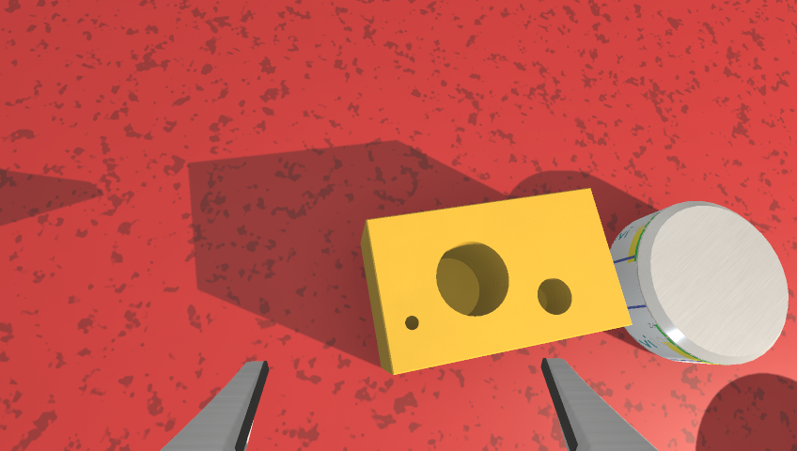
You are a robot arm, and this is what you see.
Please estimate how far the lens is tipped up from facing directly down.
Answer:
About 17°.
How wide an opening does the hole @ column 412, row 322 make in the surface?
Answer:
About 0.6 centimetres.
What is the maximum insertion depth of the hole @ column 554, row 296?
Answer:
About 2.4 centimetres.
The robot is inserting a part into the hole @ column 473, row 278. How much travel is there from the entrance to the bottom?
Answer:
About 4.1 centimetres.
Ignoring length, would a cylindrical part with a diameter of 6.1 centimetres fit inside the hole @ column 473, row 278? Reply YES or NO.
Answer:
NO.
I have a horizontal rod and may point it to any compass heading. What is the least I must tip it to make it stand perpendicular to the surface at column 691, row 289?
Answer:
About 90°.
